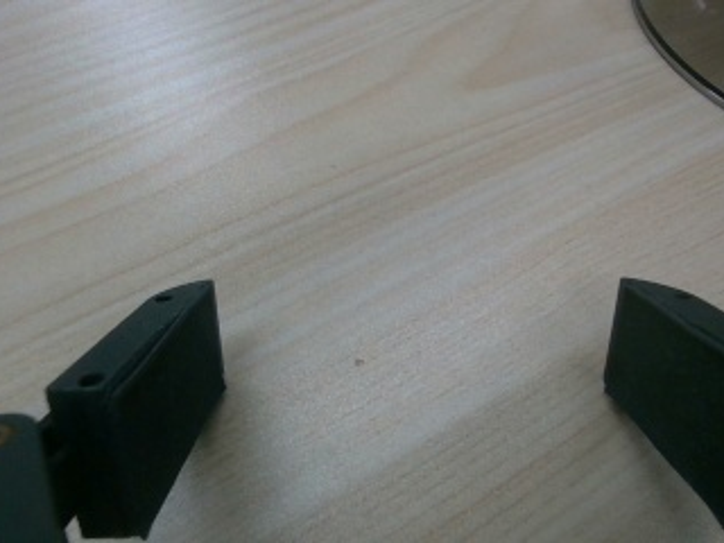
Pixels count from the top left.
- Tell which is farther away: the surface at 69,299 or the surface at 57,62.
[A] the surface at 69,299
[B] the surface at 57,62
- [B] the surface at 57,62
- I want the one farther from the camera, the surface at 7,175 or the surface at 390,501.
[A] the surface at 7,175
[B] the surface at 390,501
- [A] the surface at 7,175
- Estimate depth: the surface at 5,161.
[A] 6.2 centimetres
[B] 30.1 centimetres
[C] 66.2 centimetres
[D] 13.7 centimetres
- [D] 13.7 centimetres
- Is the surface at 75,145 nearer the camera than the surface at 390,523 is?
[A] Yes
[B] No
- [B] No
